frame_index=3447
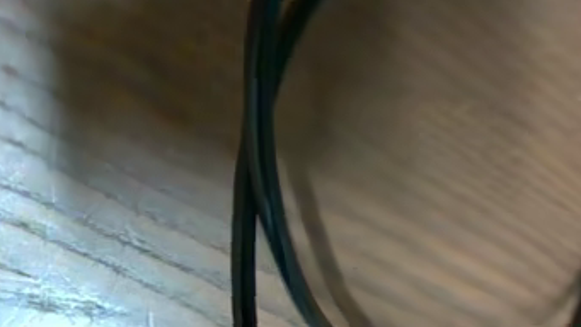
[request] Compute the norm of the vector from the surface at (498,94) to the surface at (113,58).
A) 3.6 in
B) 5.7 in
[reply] A
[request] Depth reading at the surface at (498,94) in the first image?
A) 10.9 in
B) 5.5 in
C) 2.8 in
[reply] B
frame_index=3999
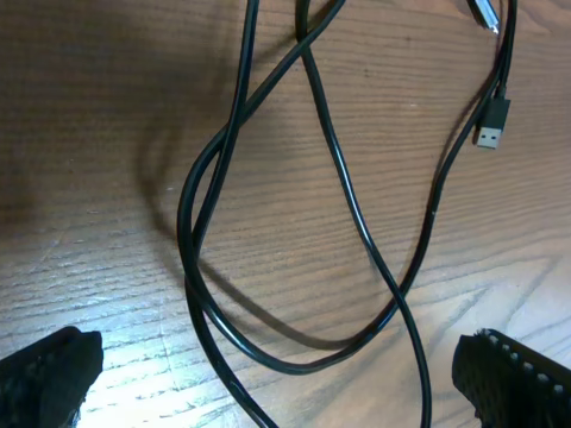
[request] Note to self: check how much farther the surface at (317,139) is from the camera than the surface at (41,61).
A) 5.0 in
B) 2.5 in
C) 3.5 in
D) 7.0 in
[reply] B
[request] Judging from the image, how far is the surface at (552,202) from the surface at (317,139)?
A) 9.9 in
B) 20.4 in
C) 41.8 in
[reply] A
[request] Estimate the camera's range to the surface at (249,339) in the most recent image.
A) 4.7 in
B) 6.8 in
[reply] B
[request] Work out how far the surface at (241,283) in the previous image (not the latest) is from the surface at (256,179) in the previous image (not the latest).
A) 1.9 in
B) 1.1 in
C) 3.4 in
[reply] B
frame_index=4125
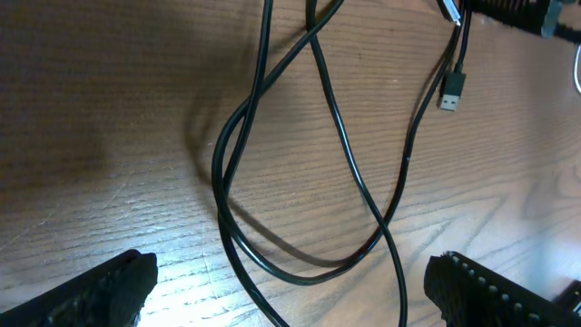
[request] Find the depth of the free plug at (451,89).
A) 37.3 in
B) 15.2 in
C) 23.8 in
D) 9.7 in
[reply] D
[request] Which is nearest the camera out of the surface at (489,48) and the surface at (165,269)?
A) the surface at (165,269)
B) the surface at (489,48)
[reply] A
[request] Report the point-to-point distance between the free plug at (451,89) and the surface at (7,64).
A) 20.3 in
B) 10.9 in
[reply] B
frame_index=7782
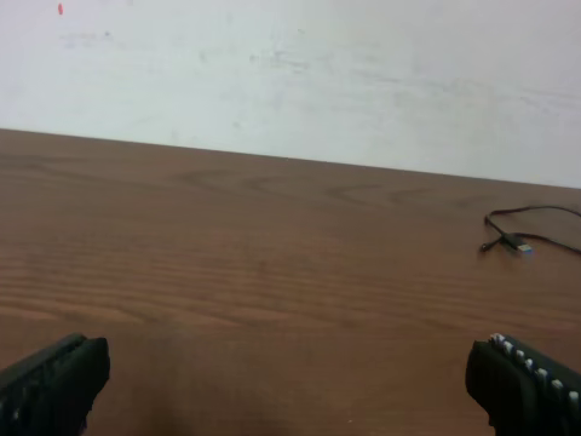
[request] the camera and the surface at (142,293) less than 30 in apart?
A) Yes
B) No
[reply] A
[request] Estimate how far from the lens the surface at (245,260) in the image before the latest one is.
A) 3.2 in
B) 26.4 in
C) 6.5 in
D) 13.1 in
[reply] C
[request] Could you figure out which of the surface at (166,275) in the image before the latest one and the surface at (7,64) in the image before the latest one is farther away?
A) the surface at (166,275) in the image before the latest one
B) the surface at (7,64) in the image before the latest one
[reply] A
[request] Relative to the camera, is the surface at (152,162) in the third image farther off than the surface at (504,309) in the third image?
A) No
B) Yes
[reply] B
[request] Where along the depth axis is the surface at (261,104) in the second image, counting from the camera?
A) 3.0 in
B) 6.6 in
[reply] B
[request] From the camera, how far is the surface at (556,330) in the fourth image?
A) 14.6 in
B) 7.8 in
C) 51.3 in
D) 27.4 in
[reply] A
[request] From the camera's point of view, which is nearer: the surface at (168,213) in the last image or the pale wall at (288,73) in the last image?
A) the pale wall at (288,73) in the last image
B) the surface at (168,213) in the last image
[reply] B
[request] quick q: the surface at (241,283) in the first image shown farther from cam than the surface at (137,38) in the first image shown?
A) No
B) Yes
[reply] B
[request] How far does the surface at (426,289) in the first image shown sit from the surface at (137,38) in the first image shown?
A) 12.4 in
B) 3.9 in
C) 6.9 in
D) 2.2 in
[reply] B
